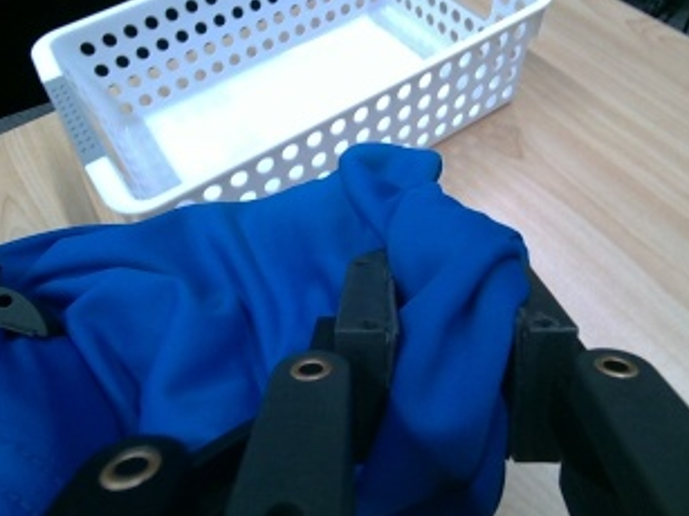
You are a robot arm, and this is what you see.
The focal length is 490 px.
Query: Need to know the nearer one: the spot at pixel (93, 99) or the spot at pixel (384, 425). Answer in JSON.
Result: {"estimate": "spot at pixel (384, 425)"}
Query: How far off is the spot at pixel (573, 108) from whoever took this picture (metres)? Answer in JSON.
Result: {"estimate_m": 0.320}
Query: Report the depth value at the spot at pixel (638, 180). Give it in metres. Answer in JSON.
Result: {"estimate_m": 0.280}
